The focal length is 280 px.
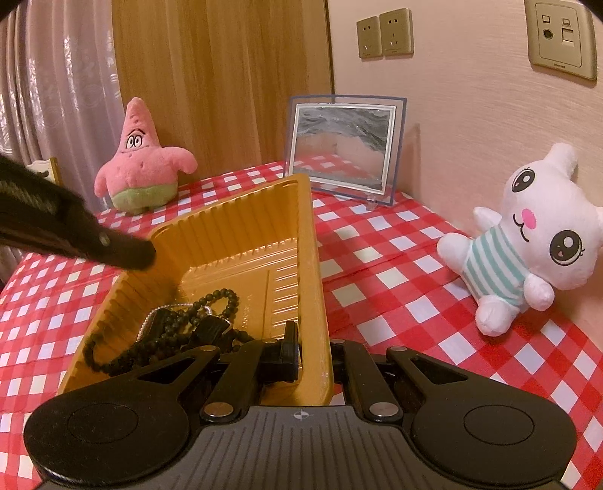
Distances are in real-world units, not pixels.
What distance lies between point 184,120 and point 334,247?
463mm

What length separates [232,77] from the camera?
518 mm

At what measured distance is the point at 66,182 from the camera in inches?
43.72

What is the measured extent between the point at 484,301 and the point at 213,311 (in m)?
0.241

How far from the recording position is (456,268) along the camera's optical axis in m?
0.244

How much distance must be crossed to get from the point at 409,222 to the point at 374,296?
0.165m

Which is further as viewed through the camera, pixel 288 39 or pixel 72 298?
pixel 288 39

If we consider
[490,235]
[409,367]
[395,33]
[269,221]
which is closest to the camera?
[409,367]

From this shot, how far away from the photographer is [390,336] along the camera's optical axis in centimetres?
23.3

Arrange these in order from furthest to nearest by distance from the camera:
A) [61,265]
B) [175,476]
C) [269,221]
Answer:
[61,265] > [269,221] > [175,476]

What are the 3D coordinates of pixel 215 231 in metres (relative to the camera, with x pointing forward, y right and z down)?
(0.289, -0.092, -0.031)

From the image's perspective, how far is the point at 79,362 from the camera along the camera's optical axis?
0.481 ft

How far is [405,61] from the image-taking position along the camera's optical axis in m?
0.348

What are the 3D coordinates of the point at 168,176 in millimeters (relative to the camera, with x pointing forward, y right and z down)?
(493, -263, -167)

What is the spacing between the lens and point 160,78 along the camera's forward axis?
0.461 m

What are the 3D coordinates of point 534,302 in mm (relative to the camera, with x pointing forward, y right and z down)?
(168, 188, 34)

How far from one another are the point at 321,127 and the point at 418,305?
33.5cm

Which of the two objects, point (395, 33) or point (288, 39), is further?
point (288, 39)

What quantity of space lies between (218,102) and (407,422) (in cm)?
66.1

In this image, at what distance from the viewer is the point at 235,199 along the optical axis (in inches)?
10.85

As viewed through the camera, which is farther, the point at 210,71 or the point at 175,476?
the point at 210,71

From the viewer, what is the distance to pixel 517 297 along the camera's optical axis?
187 mm
